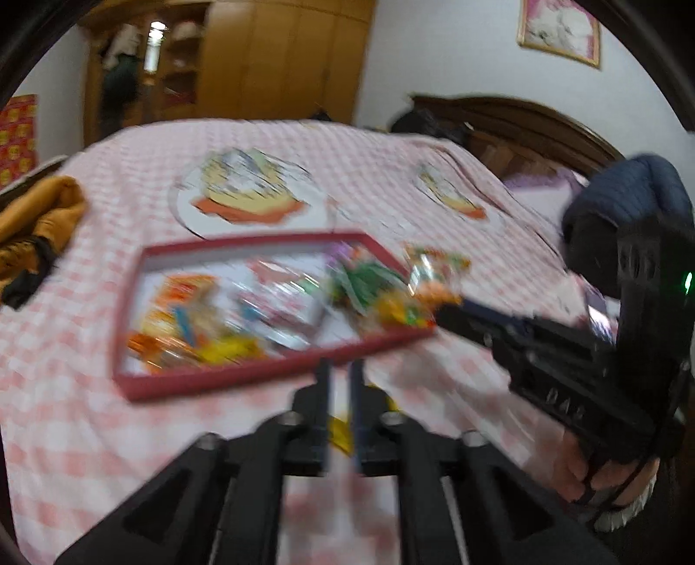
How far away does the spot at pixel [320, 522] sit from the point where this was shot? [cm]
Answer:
about 10.5 cm
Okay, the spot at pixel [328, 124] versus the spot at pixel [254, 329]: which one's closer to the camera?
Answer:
the spot at pixel [254, 329]
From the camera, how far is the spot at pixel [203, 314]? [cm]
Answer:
about 18.0 cm
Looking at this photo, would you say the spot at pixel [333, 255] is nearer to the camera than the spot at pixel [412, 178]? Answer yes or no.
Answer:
yes
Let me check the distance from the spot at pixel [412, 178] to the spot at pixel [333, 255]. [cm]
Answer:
about 50.2 cm
